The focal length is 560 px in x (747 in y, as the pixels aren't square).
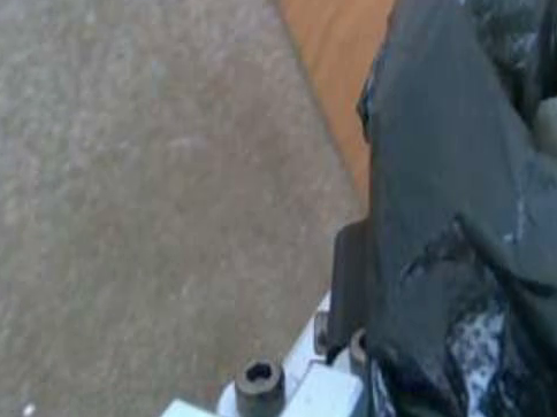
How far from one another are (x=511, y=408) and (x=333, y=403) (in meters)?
0.026

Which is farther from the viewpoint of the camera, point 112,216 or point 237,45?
point 237,45

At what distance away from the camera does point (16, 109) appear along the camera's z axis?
42.0cm

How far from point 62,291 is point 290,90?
0.747 feet

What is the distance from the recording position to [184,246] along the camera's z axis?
0.439m

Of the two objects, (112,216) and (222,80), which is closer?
(112,216)

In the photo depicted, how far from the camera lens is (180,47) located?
0.482 meters

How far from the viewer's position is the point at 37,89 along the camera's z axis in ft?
1.405

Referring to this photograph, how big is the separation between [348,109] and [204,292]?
0.564 feet

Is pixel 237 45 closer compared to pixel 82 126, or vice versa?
pixel 82 126

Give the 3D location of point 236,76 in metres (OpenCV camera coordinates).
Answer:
(-0.034, -0.086, 0.497)

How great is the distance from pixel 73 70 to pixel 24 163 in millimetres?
64

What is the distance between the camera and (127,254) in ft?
1.384

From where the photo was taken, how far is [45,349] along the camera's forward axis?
15.22 inches

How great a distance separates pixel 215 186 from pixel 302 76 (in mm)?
124

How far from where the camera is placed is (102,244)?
41.8 cm

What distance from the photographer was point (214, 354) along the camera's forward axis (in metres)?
0.427

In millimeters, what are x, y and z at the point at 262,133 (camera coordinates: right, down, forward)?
(-11, -49, 492)

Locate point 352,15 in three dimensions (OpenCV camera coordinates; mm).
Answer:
(62, -119, 457)

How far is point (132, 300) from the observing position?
415mm
